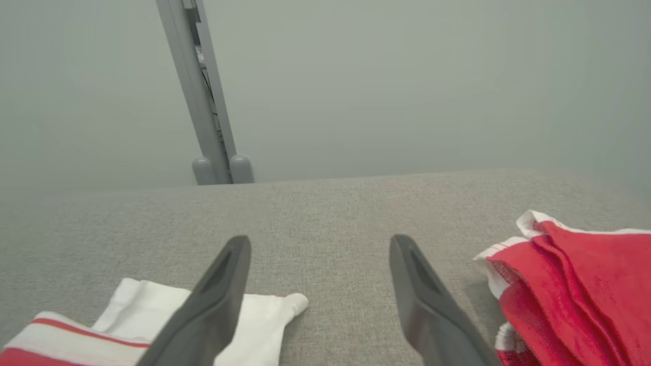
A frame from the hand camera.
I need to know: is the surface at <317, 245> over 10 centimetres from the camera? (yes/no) Yes.
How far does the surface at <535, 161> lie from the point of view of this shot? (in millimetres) 686 millimetres.
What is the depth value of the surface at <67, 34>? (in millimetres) Depth: 546 millimetres.
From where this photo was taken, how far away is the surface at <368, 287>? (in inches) The depth is 8.6 inches.
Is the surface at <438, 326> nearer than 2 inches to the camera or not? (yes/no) No.
